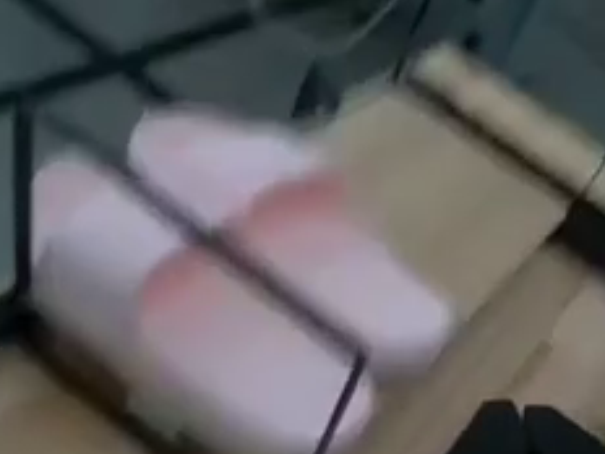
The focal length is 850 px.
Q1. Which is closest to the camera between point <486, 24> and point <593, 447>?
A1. point <593, 447>

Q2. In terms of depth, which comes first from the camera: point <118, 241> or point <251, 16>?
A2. point <118, 241>

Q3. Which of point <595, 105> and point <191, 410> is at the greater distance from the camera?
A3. point <595, 105>

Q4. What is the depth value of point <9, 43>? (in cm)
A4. approximately 219 cm

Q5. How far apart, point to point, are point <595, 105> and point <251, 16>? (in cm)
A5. approximately 118 cm

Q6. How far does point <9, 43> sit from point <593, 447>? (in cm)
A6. approximately 227 cm

